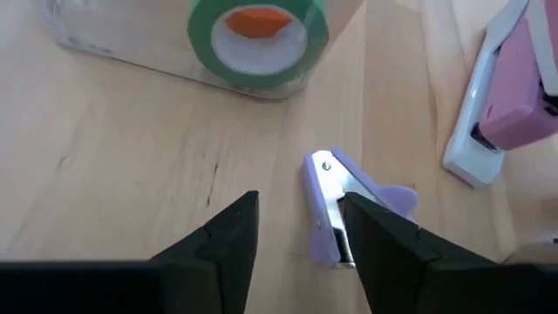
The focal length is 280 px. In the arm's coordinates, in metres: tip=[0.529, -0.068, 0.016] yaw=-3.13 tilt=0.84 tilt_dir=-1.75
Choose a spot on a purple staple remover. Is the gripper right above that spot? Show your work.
Purple staple remover: pixel (334, 175)
Going straight down, the gripper lands at: (288, 219)
Gap right in the picture ≈ 0.018 m
Gap up in the picture ≈ 0.019 m
Picture right, in the arm's axes = (cos(yaw), sin(yaw)) = (cos(-3.13), sin(-3.13)) = (-1.000, -0.012)
Picture up, in the arm's axes = (-sin(yaw), cos(yaw)) = (0.012, -1.000)
Move = gap right × picture right + gap up × picture up = 0.018 × (-1.000, -0.012) + 0.019 × (0.012, -1.000) = (-0.018, -0.019) m
New position = tip + move = (0.529, -0.068) + (-0.018, -0.019) = (0.511, -0.087) m
Length of the move = √((-0.018)² + (-0.019)²) = 0.026 m
Lined up (within 0.02 m)? 0.026 ≥ 0.02, so no
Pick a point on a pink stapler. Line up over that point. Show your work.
Pink stapler: pixel (508, 116)
Going straight down, the gripper lands at: (288, 219)
Gap right in the picture ≈ 0.106 m
Gap up in the picture ≈ 0.050 m
Picture right, in the arm's axes = (cos(yaw), sin(yaw)) = (cos(-3.13), sin(-3.13)) = (-1.000, -0.012)
Picture up, in the arm's axes = (-sin(yaw), cos(yaw)) = (0.012, -1.000)
Move = gap right × picture right + gap up × picture up = 0.106 × (-1.000, -0.012) + 0.050 × (0.012, -1.000) = (-0.105, -0.051) m
New position = tip + move = (0.529, -0.068) + (-0.105, -0.051) = (0.424, -0.119) m
Length of the move = √((-0.105)² + (-0.051)²) = 0.117 m
Lined up to begin with (within 0.02 m)? 0.117 ≥ 0.02, so no
